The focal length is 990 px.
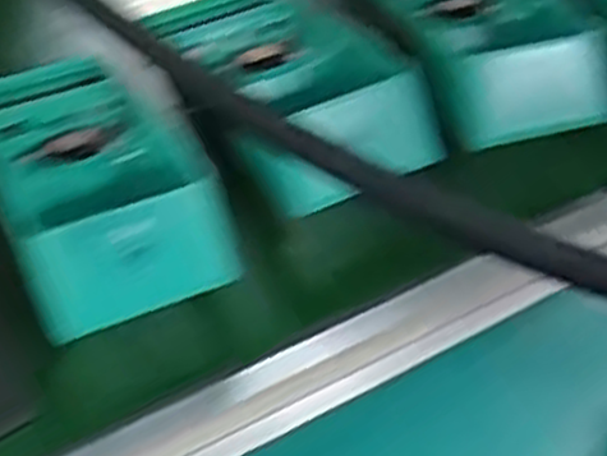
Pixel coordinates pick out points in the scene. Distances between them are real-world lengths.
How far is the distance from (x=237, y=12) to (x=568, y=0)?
0.616 feet

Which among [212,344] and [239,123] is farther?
[239,123]

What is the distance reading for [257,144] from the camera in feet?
1.621

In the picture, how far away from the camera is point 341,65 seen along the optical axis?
502mm

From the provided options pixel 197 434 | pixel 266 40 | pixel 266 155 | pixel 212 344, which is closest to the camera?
pixel 197 434

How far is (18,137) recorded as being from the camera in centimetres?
49.6

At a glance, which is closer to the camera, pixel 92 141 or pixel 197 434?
pixel 197 434

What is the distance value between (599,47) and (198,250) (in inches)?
9.24

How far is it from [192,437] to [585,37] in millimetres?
278

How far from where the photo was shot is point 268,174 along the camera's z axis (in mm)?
490

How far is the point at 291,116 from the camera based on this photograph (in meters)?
0.491

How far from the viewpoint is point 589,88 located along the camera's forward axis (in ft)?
1.643

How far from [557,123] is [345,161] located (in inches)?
4.33

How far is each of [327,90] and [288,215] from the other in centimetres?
6.6

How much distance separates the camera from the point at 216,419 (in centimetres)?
40.3

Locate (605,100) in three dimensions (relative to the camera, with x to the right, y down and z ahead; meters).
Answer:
(0.153, -0.065, 0.503)

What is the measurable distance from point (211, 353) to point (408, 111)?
0.149 metres

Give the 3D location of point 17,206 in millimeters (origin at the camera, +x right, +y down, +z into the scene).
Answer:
(-122, -9, 422)

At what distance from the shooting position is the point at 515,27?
535 millimetres

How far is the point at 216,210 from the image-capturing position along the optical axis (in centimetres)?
42.7

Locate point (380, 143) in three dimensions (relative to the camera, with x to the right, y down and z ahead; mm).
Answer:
(37, -41, 481)

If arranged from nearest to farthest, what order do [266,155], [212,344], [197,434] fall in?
[197,434] < [212,344] < [266,155]

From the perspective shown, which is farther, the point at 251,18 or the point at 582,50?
the point at 251,18
